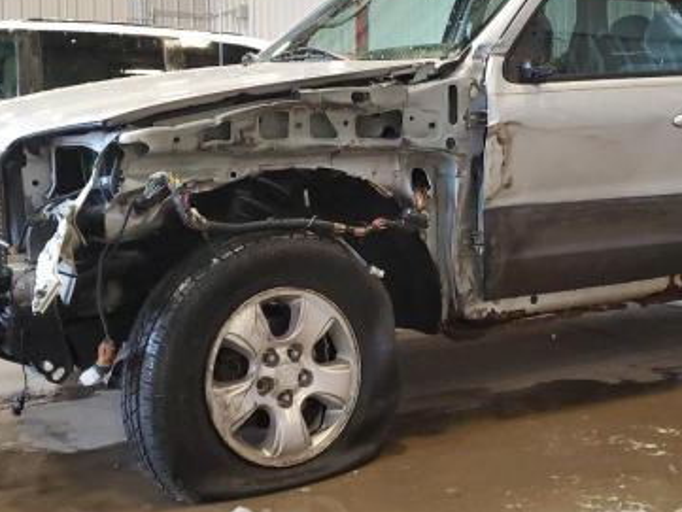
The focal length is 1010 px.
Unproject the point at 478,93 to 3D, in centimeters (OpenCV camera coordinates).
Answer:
(45, -52, 323)

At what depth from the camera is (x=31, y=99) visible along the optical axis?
132 inches

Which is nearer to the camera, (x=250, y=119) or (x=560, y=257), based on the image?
(x=250, y=119)

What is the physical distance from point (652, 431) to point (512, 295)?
70 centimetres

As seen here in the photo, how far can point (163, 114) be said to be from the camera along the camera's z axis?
2.83m

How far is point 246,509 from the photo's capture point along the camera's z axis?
9.29ft

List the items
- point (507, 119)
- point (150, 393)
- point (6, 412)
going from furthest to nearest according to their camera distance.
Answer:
point (6, 412), point (507, 119), point (150, 393)

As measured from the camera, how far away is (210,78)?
10.3ft

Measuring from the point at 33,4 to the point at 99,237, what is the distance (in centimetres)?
1191

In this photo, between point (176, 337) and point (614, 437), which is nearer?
point (176, 337)

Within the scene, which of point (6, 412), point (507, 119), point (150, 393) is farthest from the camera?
point (6, 412)

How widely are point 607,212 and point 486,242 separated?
1.69ft

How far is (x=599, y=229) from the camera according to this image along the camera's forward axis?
351cm

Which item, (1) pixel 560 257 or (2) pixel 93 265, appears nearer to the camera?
(2) pixel 93 265

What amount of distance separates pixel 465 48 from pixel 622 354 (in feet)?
6.37

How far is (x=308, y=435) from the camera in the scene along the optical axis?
3026 mm

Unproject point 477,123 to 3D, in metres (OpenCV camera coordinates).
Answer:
(0.44, -0.43, 3.23)

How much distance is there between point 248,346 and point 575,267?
1270 millimetres

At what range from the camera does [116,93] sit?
307 centimetres

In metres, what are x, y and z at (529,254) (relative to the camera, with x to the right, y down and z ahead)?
(0.64, -0.01, 3.38)

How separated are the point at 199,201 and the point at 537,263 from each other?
1.16 metres

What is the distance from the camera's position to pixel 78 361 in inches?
118

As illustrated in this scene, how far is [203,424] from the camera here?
2.82 m
